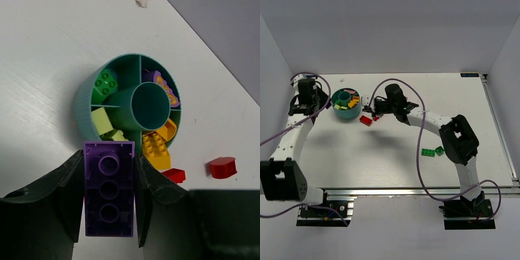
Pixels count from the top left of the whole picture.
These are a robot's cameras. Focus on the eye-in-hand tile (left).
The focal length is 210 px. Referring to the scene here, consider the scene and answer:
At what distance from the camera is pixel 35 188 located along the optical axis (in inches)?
3.08

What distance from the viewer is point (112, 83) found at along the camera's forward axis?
318 millimetres

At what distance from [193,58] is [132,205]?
42.6 centimetres

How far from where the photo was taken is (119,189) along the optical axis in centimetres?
13.3

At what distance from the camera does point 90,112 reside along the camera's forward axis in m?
0.25

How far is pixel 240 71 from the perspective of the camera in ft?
1.74

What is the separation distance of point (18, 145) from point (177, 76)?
33.3 cm

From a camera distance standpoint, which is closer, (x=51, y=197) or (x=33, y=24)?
(x=51, y=197)

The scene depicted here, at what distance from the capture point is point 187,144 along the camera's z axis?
469 mm

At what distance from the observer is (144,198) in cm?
8.3

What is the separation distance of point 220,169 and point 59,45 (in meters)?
0.40

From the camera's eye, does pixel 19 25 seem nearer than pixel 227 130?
Yes

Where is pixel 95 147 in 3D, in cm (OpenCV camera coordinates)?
(-2.2, 1.1, 13.5)

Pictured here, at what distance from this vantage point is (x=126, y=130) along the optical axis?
11.53 inches

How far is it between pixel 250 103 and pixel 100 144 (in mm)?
571

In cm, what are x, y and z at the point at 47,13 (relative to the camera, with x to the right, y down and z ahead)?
(-12.8, -18.1, 32.2)

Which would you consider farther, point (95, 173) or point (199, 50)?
point (199, 50)
